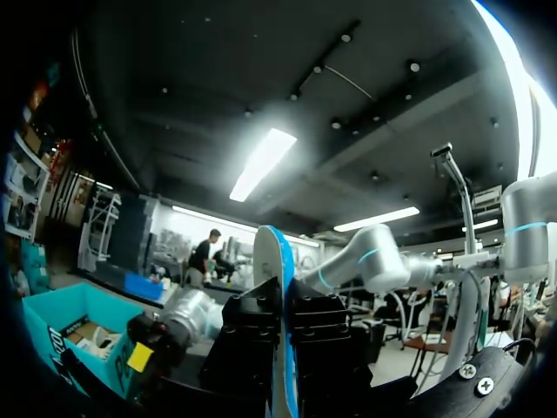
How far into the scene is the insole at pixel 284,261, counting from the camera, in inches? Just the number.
5

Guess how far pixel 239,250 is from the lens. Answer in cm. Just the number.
140

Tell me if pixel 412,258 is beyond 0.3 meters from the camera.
yes

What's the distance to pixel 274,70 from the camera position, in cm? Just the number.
143

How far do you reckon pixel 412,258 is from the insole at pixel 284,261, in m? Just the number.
0.56

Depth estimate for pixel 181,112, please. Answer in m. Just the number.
1.97

